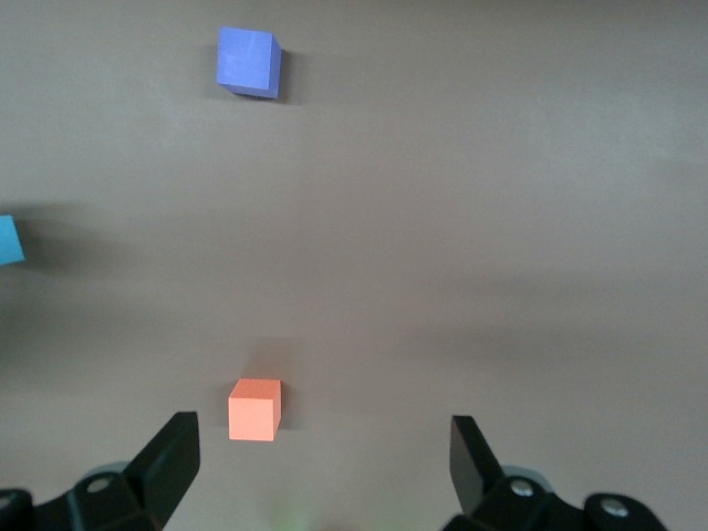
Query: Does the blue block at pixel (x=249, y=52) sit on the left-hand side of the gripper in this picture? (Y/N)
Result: Y.
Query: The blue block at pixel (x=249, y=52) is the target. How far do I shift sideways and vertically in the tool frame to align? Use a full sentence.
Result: To line the gripper up with the blue block at pixel (x=249, y=52) in its own frame, it should move 4.2 inches to the left and 10.3 inches up.
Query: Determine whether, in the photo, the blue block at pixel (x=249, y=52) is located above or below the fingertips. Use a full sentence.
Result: The blue block at pixel (x=249, y=52) appears above the fingertips in the photo.
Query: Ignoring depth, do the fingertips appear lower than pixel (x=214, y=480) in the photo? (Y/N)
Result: N.
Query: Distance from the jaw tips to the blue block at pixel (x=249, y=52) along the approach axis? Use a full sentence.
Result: The forward distance from the fingertips along the tool axis to the blue block at pixel (x=249, y=52) is 13.7 inches.
